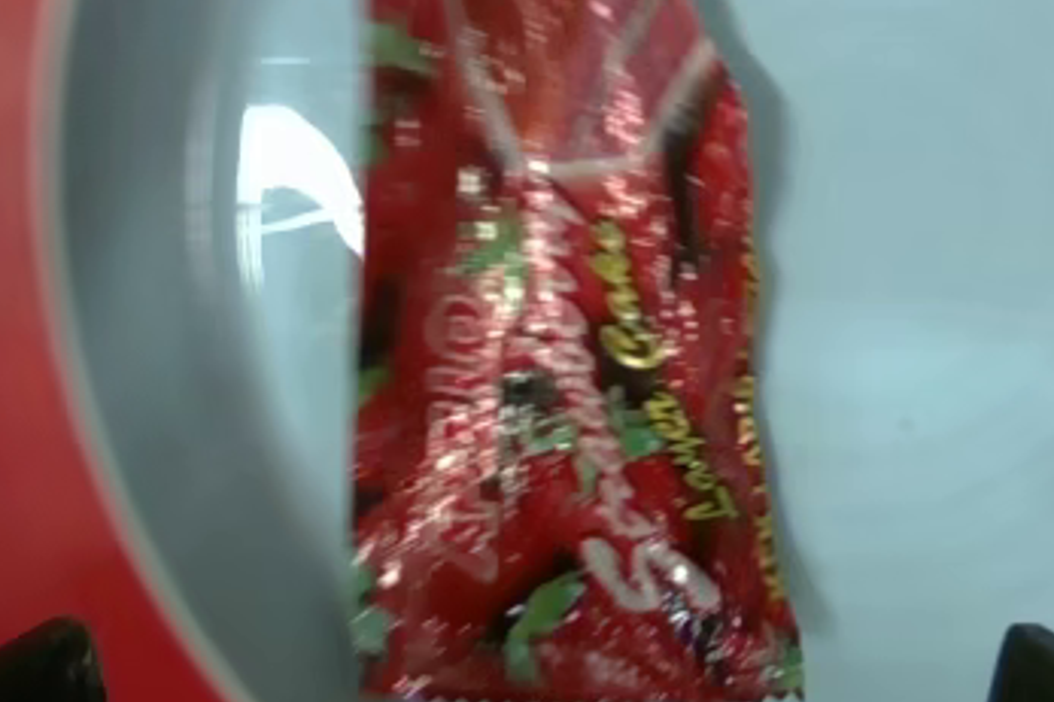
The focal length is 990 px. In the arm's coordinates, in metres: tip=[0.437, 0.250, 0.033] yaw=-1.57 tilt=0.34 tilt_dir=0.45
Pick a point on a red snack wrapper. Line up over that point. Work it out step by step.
Red snack wrapper: pixel (569, 581)
Where the gripper would land: (574, 571)
Error right in the picture ≈ -0.001 m
Error up in the picture ≈ -0.002 m
Picture right, in the arm's axes = (cos(yaw), sin(yaw)) = (cos(-1.57), sin(-1.57)) = (0.001, -1.000)
Picture up, in the arm's axes = (-sin(yaw), cos(yaw)) = (1.000, 0.001)
Move = error right × picture right + error up × picture up = -0.001 × (0.001, -1.000) + (-0.002) × (1.000, 0.001) = (-0.002, 0.001) m
Target = tip + move = (0.437, 0.250) + (-0.002, 0.001) = (0.435, 0.251) m
Distance to move = √((-0.002)² + 0.001²) = 0.002 m
Lined up before the move (within 0.02 m)? 0.002 < 0.02, so yes
